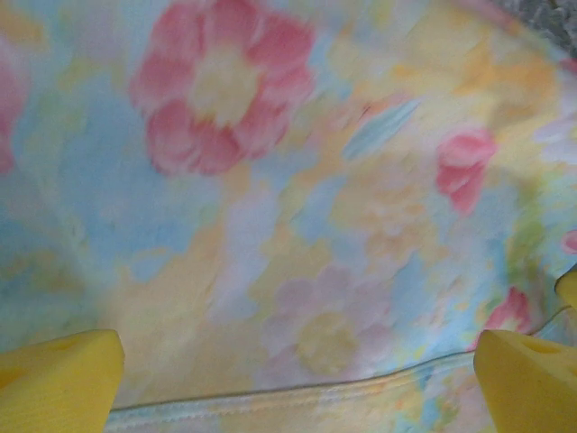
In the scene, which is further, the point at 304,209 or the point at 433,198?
the point at 433,198

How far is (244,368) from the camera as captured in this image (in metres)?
0.13

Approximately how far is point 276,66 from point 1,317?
0.337 feet

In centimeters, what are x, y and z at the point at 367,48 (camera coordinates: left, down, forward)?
(-2.6, -5.9, 12.2)

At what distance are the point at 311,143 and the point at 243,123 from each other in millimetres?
25

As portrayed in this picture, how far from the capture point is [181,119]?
3.91 inches

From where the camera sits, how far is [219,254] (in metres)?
0.12

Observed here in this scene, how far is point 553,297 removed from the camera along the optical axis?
22.2 centimetres

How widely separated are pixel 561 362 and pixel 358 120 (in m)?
0.09

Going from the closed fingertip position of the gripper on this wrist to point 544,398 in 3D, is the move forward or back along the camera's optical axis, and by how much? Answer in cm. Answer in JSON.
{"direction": "back", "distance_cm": 2.3}

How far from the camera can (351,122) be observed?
0.13 metres

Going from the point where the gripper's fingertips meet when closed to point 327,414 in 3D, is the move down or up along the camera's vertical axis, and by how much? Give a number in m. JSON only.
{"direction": "down", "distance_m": 0.047}

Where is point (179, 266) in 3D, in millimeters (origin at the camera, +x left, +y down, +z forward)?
(35, 15, 109)

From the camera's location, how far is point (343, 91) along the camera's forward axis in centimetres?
12.2

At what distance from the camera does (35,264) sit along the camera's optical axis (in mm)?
91

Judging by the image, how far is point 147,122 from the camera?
0.312 ft

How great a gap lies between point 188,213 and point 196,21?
0.175 feet

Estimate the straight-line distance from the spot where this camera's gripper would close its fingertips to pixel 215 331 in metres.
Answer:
0.04

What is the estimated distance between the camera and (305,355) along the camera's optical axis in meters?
0.14

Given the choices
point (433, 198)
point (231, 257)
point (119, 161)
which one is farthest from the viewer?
point (433, 198)

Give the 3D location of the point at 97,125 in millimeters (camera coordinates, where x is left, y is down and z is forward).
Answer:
(50, -23, 90)

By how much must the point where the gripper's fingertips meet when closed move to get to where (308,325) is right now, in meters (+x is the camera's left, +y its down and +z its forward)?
(-0.005, 0.007, 0.045)

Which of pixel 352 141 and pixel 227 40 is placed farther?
pixel 352 141

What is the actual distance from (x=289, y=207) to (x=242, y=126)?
3.2cm

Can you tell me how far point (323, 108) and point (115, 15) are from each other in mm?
65

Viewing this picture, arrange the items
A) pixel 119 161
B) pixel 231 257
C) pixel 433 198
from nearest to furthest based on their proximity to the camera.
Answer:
pixel 119 161 < pixel 231 257 < pixel 433 198

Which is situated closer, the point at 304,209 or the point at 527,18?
the point at 304,209
